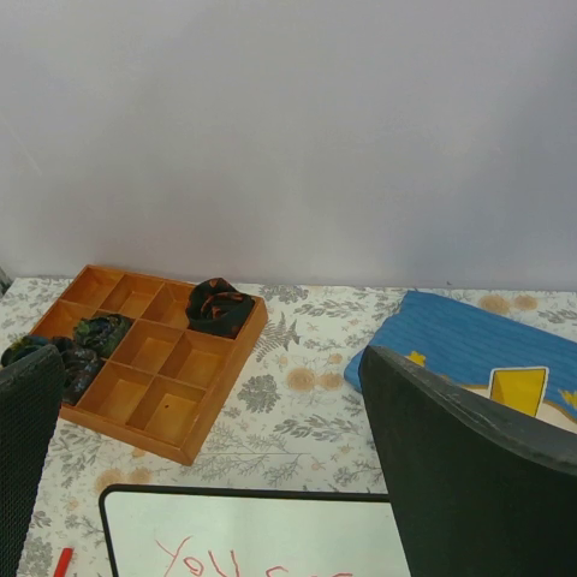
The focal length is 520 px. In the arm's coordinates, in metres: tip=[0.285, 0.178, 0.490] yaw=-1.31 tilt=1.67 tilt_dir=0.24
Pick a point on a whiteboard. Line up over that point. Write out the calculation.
Whiteboard: pixel (180, 531)
Spot straight below the gripper: below the image
Error right in the image ~ -0.111 m
Error up in the image ~ 0.080 m
Image right, in the arm's axes = (cos(yaw), sin(yaw)) = (cos(-1.31), sin(-1.31)) = (0.258, -0.966)
Image up, in the arm's axes = (-sin(yaw), cos(yaw)) = (0.966, 0.258)
Move = error right * image right + error up * image up = -0.111 * (0.258, -0.966) + 0.080 * (0.966, 0.258) = (0.049, 0.128) m
New position = tip + move = (0.285, 0.178) + (0.049, 0.128) = (0.334, 0.306) m
Distance to move = sqrt(0.049**2 + 0.128**2) = 0.137 m
Already lined up (within 0.02 m)? 0.137 >= 0.02, so no
